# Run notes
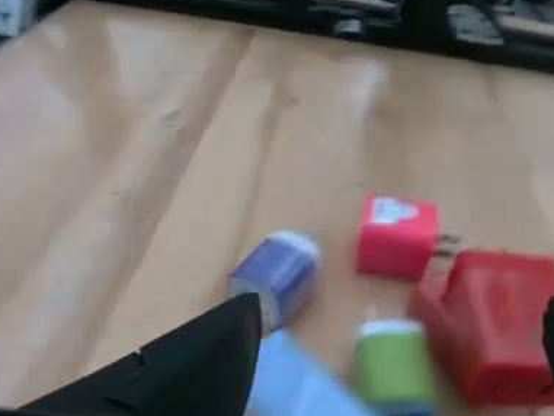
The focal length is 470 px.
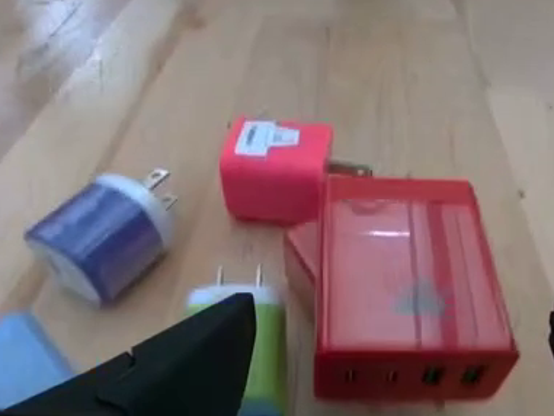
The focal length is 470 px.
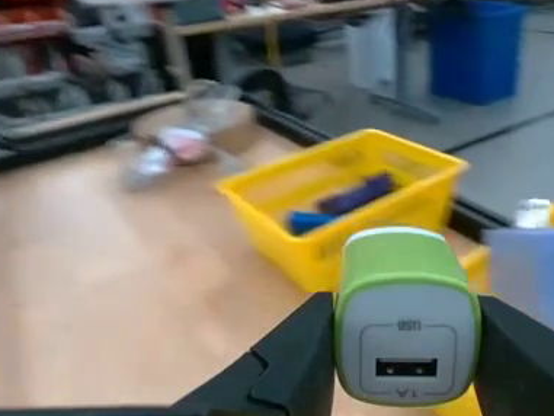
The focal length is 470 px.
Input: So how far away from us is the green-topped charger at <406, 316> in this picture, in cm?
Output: 8.7 centimeters
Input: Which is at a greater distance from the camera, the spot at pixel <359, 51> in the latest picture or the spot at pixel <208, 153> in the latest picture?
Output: the spot at pixel <359, 51> in the latest picture
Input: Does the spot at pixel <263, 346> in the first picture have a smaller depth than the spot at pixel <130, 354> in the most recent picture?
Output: yep
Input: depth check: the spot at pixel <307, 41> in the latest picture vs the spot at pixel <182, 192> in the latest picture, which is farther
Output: the spot at pixel <307, 41> in the latest picture
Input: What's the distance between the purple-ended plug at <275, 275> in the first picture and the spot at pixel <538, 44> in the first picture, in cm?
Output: 45.6 centimeters
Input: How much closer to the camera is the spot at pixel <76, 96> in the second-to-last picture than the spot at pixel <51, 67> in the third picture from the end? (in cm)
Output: 13.1 centimeters
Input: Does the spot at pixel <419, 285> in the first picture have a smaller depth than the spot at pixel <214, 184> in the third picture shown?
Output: yep
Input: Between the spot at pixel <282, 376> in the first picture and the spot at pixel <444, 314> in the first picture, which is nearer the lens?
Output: the spot at pixel <282, 376> in the first picture
